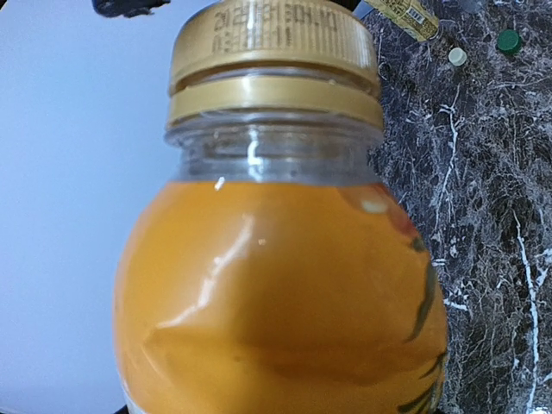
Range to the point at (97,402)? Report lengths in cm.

46.5 cm.

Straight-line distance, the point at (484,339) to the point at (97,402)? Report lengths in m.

0.702 m.

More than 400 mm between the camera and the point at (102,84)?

Yes.

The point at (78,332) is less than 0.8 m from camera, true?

Yes.

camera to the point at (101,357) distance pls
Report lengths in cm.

48.8 cm.

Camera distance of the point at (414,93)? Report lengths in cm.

45.5 cm.

